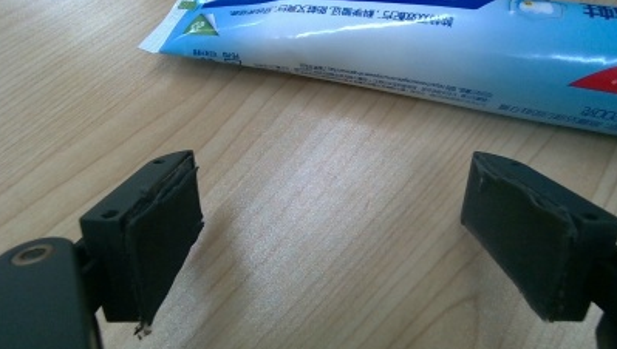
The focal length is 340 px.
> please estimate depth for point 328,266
107 mm
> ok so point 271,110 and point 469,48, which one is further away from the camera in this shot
point 271,110
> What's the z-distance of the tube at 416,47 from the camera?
107 mm
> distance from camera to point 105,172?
122 mm
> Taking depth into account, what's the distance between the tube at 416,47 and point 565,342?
99 mm
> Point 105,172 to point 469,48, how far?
131 mm
